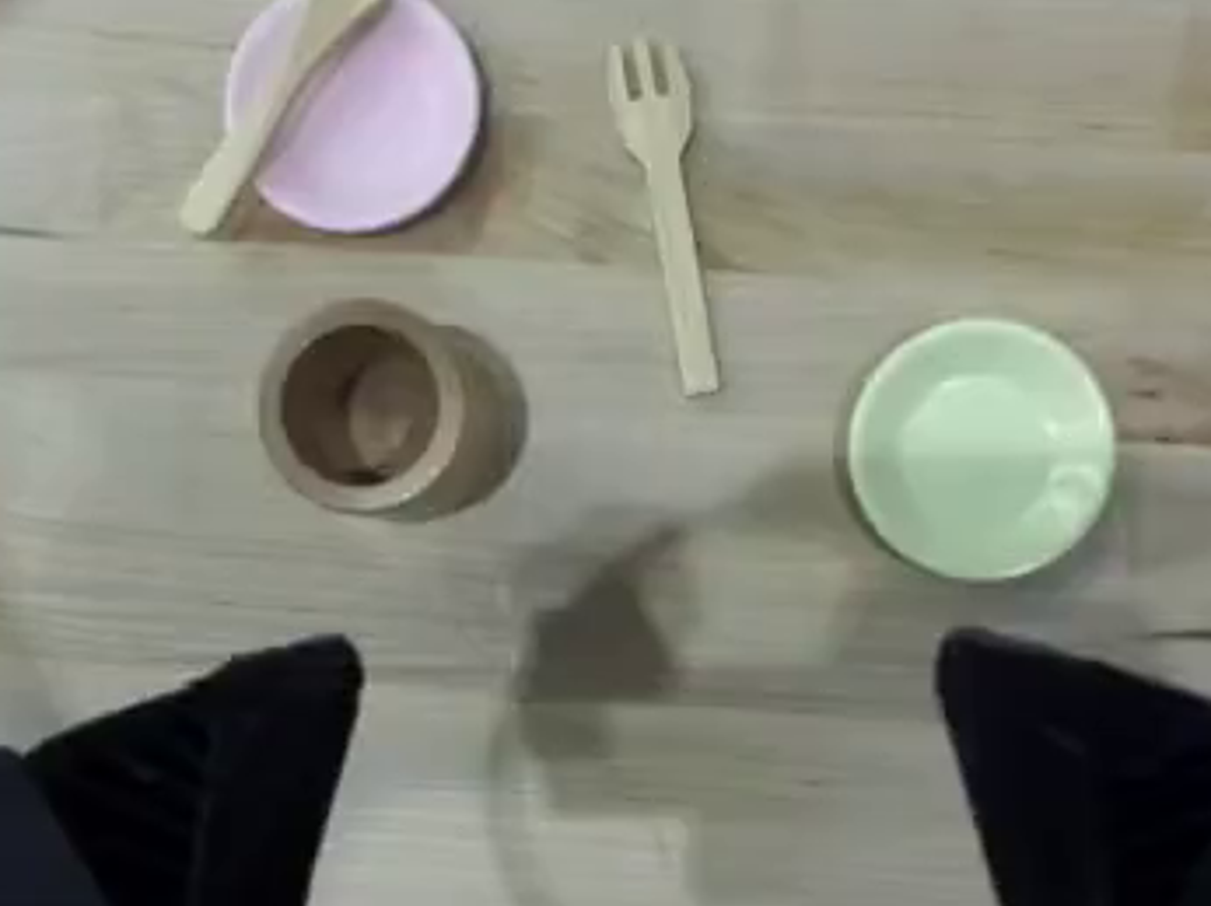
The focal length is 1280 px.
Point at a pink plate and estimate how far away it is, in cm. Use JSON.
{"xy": [379, 141], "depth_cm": 39.9}
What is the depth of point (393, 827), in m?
0.404
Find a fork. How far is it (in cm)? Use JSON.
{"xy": [649, 85], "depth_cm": 39.8}
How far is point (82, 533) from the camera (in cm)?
40.9
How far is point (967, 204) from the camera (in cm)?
39.8
